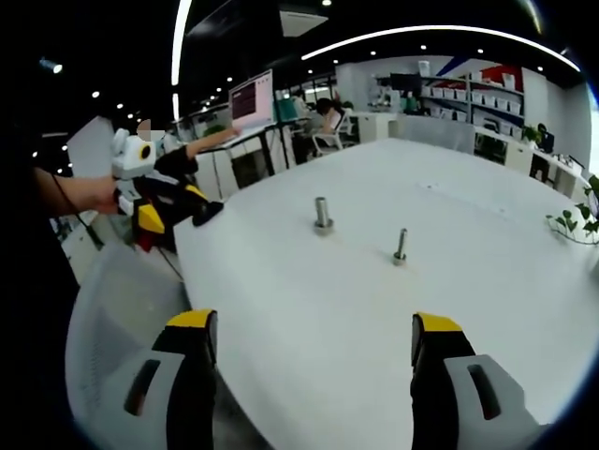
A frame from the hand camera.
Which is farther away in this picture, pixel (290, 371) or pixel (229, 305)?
Pixel (229, 305)

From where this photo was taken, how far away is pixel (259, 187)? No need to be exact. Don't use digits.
Six hundred fourteen millimetres

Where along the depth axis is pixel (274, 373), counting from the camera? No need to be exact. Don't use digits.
One hundred sixty-nine millimetres

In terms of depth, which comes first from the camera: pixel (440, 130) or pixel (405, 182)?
Pixel (405, 182)

